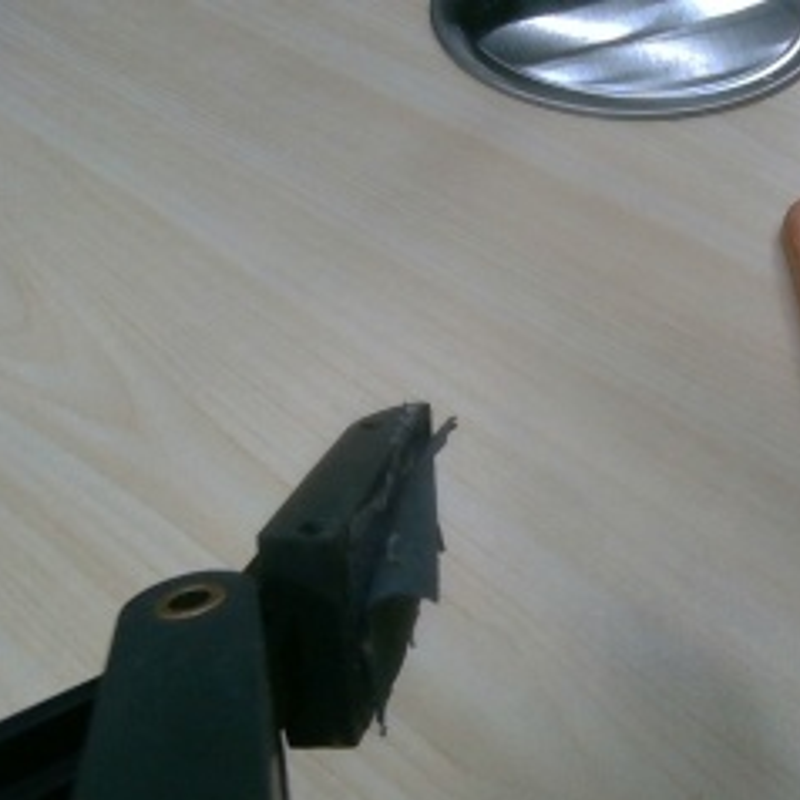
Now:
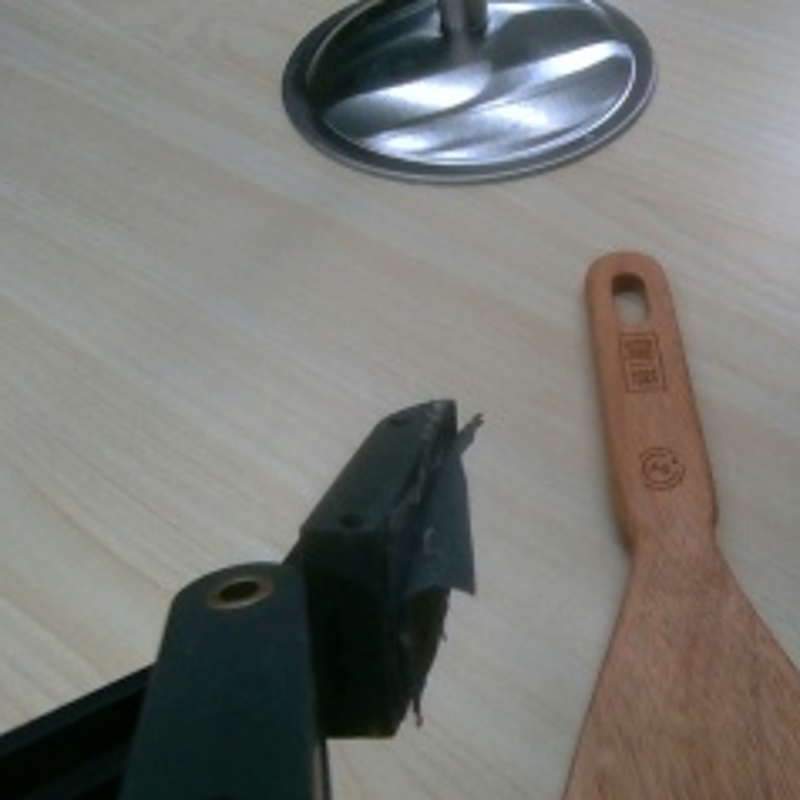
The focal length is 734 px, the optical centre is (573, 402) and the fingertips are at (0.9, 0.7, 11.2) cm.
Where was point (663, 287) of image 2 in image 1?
out of view
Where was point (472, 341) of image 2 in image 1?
[660, 280]
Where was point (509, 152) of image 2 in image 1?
[680, 89]
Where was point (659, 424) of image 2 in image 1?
out of view
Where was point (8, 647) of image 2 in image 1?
[163, 564]
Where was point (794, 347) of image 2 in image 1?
out of view
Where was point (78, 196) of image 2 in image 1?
[222, 111]
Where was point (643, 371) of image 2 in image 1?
out of view
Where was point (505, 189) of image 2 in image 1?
[680, 127]
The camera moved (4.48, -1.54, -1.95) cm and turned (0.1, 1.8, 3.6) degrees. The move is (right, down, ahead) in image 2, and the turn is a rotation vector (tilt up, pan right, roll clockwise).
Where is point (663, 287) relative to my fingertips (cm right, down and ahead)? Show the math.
Match in image 1: out of view, so can't triangulate
Depth ≈ 21.7 cm
Right of the camera = (x - centre x) * depth / focal length = (663 - 573) * 21.7 / 734 = 2.7 cm
Down from the camera = (y - centre y) * depth / focal length = (287 - 402) * 21.7 / 734 = -3.4 cm
From the fingertips = (right, down, depth) - fingertips = (2.7, -3.4, 21.7) - (0.9, 0.7, 11.2) = (1.8, -4.1, 10.5) cm
Between the fingers? no
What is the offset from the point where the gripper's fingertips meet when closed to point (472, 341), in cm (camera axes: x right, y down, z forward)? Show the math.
Match in image 1: (660, 280)
Lens distortion: small
Without the rotation = (660, 280) rotated by (-0.1, -1.8, -3.6) degrees = (629, 277)
Shift in x = 629 - 472 = 157 px
Pixels from centre = 629 - 573 = 56 px
Depth = (focal length * move right - pixels from centre * move ahead) / shift = (734 * 4.48 - 56 * (-1.95)) / 157 = (3288.32 - (-109.2)) / 157 = 3397.52 / 157 = 21.6 cm
Right of the camera = (x - centre x) * depth / focal length = (472 - 573) * 21.6 / 734 = -3.0 cm
Down from the camera = (y - centre y) * depth / focal length = (341 - 402) * 21.6 / 734 = -1.8 cm
From the fingertips = (right, down, depth) - fingertips = (-3.0, -1.8, 21.6) - (0.9, 0.7, 11.2) = (-3.9, -2.5, 10.4) cm
Between the fingers? no
